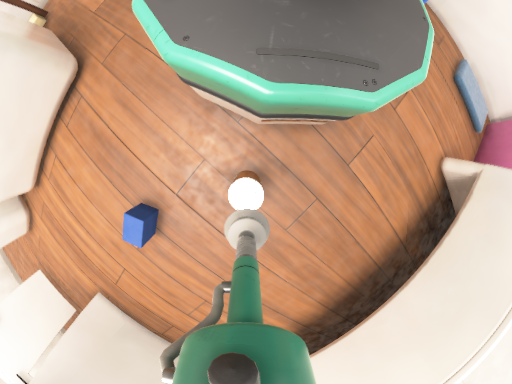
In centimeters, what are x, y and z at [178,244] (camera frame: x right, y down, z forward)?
(-21.9, 14.9, 50.7)

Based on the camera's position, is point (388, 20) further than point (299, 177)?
No

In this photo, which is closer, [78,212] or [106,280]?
[78,212]

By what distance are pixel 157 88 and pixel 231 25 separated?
1.082 feet

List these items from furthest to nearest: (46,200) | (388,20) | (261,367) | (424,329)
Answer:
(46,200) > (424,329) > (388,20) > (261,367)

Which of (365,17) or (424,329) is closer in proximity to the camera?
(365,17)

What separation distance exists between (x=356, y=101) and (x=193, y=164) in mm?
380

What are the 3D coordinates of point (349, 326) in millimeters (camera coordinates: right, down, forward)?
(406, 583, 633)

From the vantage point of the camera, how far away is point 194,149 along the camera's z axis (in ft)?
1.470

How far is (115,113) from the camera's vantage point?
41.2 centimetres

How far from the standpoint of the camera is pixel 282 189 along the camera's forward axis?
18.84 inches

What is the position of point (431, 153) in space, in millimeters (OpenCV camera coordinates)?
(602, -132, 465)

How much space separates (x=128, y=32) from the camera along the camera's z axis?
1.146 feet

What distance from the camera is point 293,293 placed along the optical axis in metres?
0.562

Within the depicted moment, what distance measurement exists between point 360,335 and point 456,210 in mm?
650

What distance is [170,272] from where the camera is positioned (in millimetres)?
530

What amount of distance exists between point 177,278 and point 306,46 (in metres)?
0.647

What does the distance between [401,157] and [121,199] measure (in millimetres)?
840

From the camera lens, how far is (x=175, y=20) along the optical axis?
164 millimetres

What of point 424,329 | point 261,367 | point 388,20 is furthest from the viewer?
point 424,329

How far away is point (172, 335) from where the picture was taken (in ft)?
2.018

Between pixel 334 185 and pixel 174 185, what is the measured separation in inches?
16.30

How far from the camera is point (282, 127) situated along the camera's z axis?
44.3 centimetres
